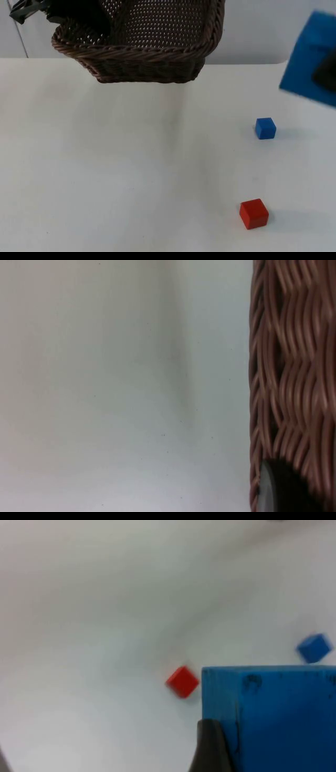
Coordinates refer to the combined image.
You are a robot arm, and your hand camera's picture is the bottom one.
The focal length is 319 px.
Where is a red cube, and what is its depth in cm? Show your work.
Location: (183, 681)
Endpoints: (174, 691), (193, 672)
Apparent size = sqrt((193 - 174)^2 + (691 - 672)^2) = 27 px
Physical size: about 3.4 cm
Distance from the camera = focal length * physical size / apparent size = 319 * 3.4 / 27 = 40.2 cm
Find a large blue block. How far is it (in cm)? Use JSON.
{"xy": [278, 720], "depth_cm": 8.9}
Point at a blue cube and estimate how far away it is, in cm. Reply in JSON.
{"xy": [314, 647], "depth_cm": 43.8}
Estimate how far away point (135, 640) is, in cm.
41.3
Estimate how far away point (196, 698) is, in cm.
42.3
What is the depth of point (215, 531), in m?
0.456
